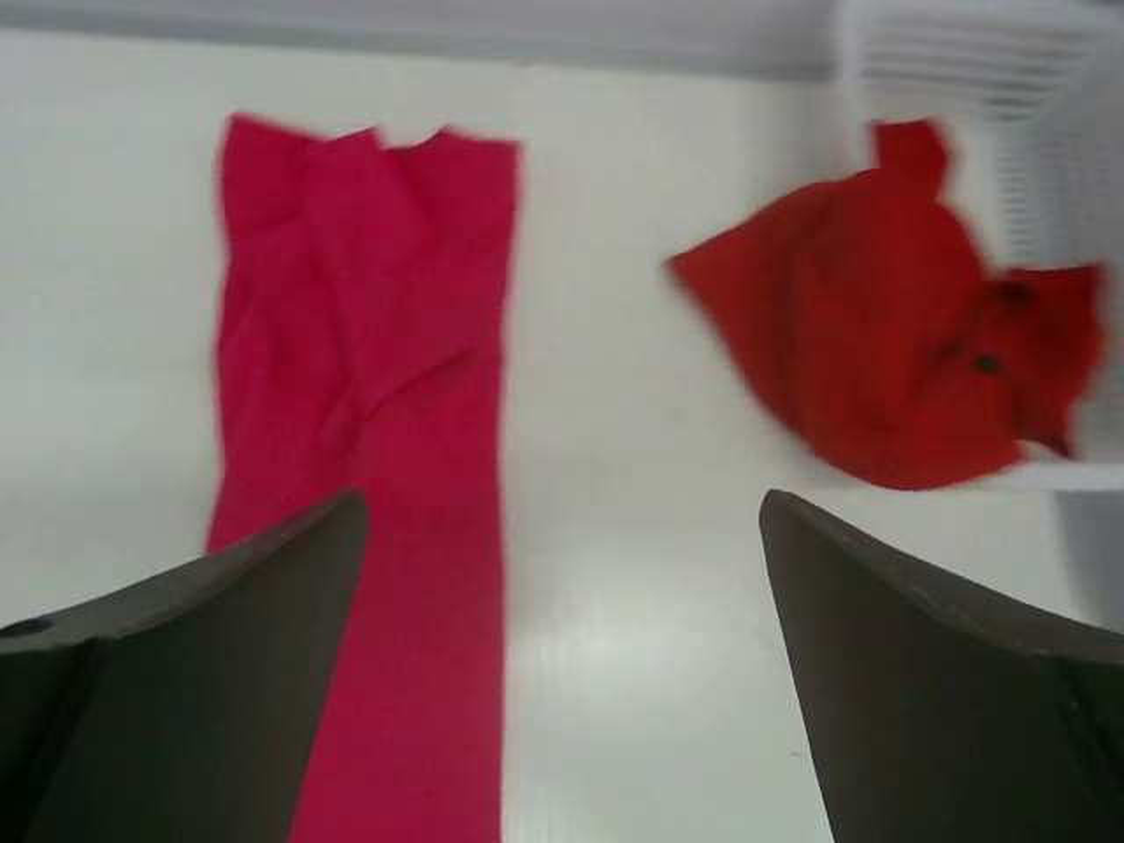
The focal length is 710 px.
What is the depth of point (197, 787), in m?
0.087
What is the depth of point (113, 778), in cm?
7.2
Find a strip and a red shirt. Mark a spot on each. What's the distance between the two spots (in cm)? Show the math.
Strip: pixel (360, 387), depth: about 45.6 cm
Red shirt: pixel (879, 334), depth: about 45.3 cm
Difference in the image plane: about 33.4 cm
Depth difference = 45.6 - 45.3 = 0.3 cm
Straight-line distance = sqrt(difference in the image plane^2 + depth difference^2) = sqrt(33.4^2 + 0.3^2) = 33.4 cm
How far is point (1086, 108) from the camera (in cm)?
58.2
